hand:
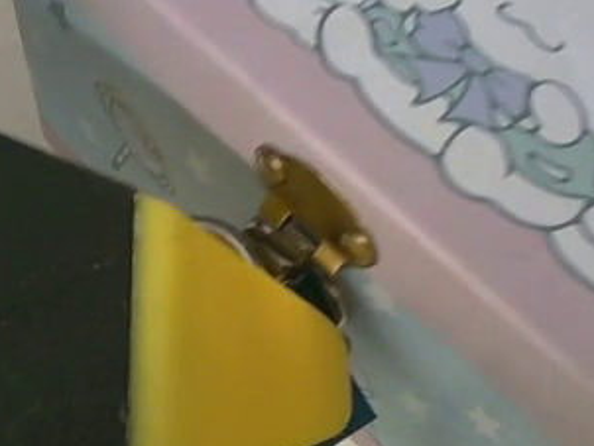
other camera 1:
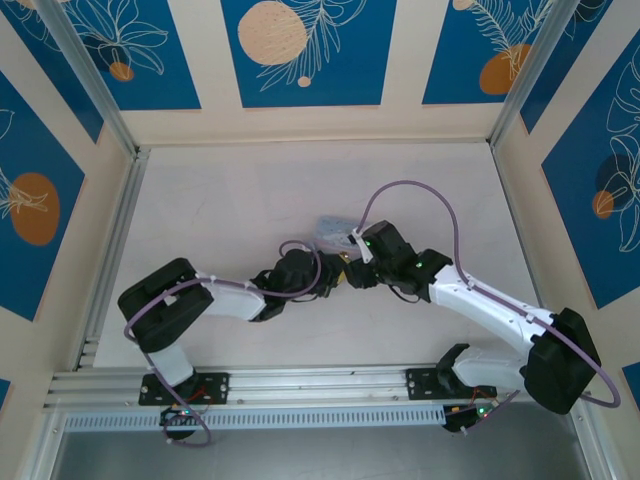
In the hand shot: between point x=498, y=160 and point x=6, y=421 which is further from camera point x=498, y=160
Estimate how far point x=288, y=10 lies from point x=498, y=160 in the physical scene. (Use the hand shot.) 3.7 centimetres
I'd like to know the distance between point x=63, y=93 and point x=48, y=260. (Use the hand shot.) 8.7 centimetres
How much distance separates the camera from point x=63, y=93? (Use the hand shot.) 16.2 centimetres
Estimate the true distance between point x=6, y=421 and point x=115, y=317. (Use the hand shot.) 1.5 centimetres
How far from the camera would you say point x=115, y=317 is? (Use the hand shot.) 8.3 centimetres
